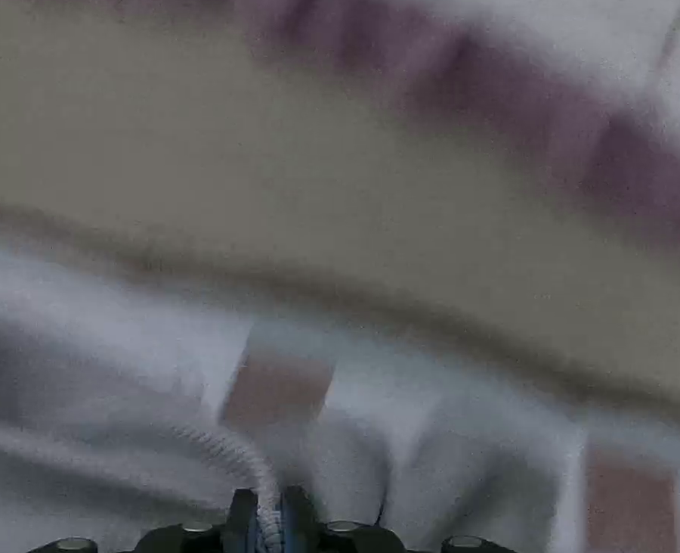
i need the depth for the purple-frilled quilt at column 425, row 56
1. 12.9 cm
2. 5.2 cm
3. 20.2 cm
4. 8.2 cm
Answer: 3
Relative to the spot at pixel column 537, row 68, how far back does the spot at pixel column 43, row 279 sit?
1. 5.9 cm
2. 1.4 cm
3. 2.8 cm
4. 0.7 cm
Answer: 1
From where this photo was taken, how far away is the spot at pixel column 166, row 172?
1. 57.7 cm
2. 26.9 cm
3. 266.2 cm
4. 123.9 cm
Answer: 2
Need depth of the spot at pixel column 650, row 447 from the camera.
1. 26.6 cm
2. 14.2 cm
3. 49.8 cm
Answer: 1
